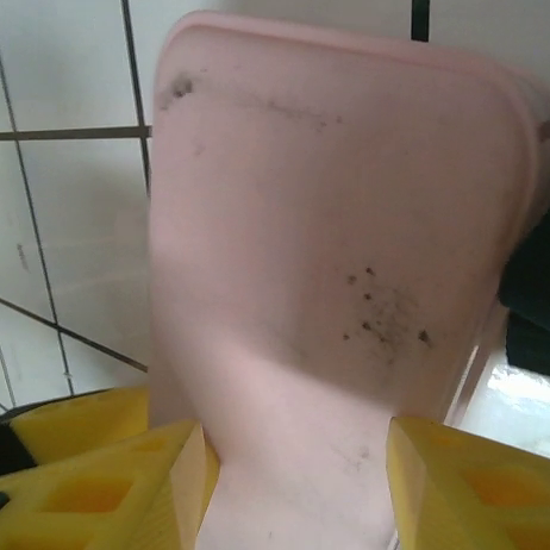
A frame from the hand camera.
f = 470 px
What's the fingertip-to-target distance if the target is the case seen at [332, 217]?
1) 2.1 centimeters
2) 4.5 centimeters
2
